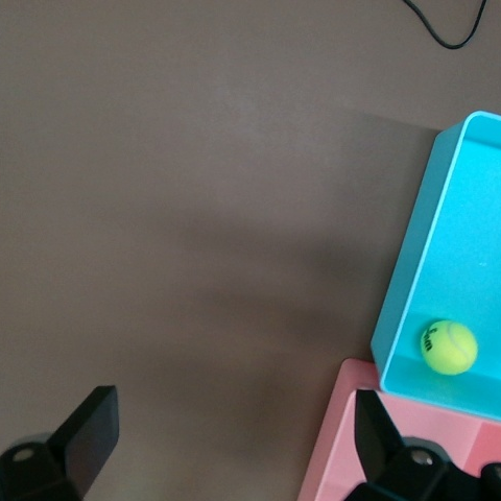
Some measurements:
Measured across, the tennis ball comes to 7 cm.
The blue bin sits 53 cm from the camera.
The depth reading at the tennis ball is 50 cm.
